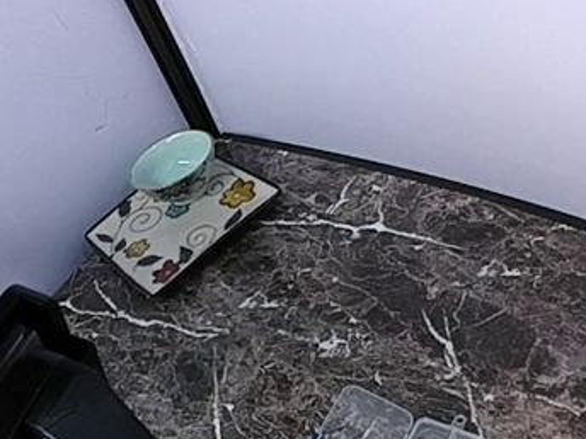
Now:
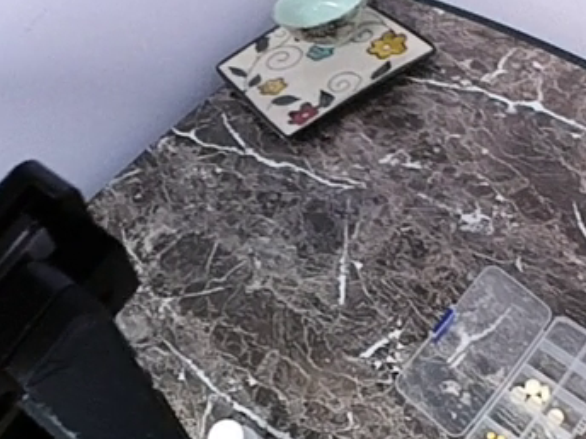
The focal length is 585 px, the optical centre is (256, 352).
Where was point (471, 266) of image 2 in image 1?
[333, 389]
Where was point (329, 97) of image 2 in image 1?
[188, 252]
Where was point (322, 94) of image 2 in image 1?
[182, 250]
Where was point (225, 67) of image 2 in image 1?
[93, 234]
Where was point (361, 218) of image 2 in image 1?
[228, 363]
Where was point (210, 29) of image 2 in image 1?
[76, 200]
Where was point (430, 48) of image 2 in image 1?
[276, 190]
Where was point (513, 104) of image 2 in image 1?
[357, 229]
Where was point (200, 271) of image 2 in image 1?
hidden
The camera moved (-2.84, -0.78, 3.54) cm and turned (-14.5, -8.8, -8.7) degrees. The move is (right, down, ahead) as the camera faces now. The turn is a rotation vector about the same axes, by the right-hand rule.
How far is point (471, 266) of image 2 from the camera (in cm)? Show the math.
Match in image 1: (333, 389)
Lens distortion: too large to triangulate
Estimated depth ≈ 46.9 cm
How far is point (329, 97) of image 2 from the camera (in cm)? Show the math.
Match in image 1: (188, 252)
Lens distortion: too large to triangulate
Estimated depth ≈ 60.5 cm
